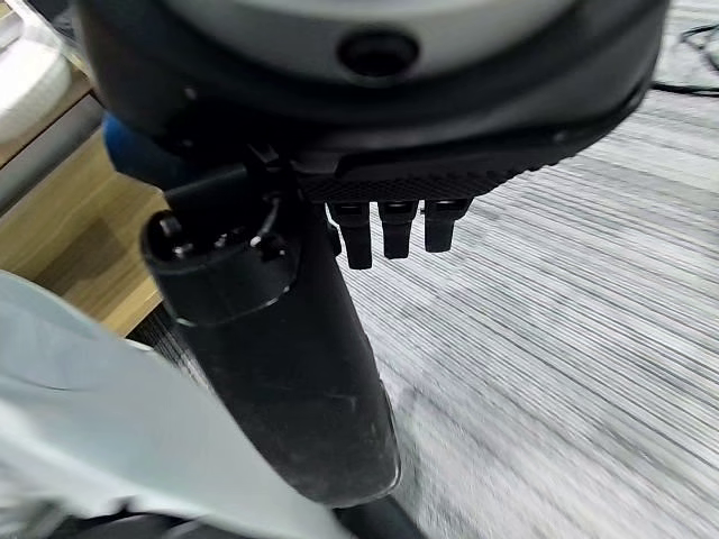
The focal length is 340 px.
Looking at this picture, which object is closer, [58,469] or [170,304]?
[170,304]

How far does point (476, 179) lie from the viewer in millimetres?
65

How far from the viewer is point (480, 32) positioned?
41 millimetres

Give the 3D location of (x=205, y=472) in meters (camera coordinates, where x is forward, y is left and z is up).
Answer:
(0.179, 0.081, -0.102)

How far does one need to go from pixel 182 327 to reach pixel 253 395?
0.02m

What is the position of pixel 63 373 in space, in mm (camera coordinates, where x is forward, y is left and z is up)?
(147, 128, -41)

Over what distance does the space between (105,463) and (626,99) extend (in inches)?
8.13

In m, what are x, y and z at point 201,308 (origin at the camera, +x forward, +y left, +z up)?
(0.060, 0.028, -0.005)

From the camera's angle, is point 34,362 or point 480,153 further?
point 34,362

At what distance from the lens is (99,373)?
0.16m

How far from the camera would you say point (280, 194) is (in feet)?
0.20

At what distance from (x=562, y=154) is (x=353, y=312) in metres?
0.05

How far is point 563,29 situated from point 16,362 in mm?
197

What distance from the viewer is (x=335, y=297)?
0.235 feet

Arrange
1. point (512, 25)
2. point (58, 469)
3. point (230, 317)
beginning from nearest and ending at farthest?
point (512, 25) < point (230, 317) < point (58, 469)

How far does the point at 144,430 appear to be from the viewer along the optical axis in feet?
0.54

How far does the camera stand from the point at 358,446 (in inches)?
3.23

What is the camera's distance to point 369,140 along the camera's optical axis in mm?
52

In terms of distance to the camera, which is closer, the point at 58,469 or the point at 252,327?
the point at 252,327

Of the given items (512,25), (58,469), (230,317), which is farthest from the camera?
(58,469)

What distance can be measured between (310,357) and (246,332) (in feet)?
0.05

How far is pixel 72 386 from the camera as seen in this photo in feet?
0.48

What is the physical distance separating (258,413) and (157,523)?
0.475ft
